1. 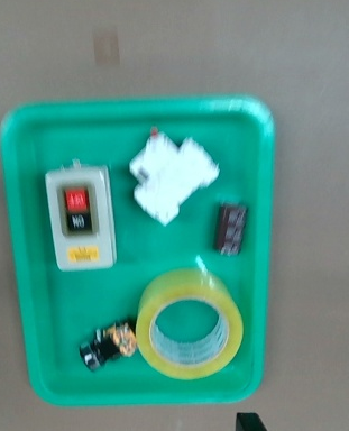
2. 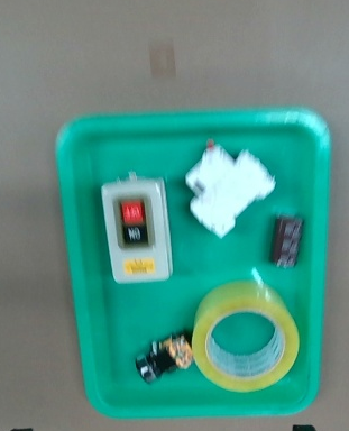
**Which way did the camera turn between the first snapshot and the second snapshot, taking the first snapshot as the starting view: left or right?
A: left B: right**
A

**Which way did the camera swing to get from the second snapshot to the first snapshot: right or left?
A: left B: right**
B

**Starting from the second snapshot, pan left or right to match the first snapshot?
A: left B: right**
B

